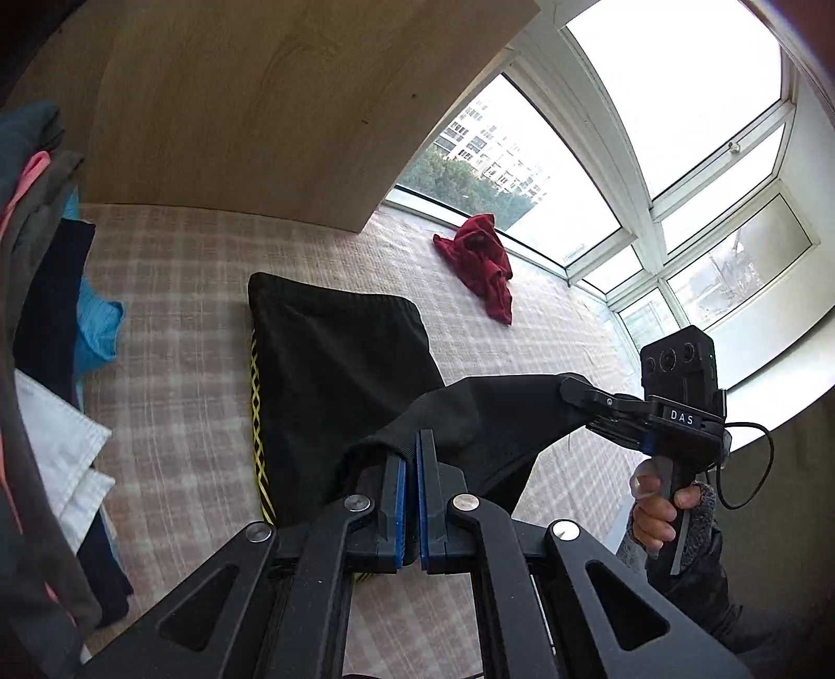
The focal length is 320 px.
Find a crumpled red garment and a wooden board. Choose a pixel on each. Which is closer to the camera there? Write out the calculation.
Crumpled red garment: pixel (480, 260), depth ≈ 58.9 cm
Wooden board: pixel (272, 105), depth ≈ 22.6 cm
Compare the depths: 22.6 < 58.9
Closer: wooden board
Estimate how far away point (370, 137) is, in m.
0.314
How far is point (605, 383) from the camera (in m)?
0.897
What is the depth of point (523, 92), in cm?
35.8
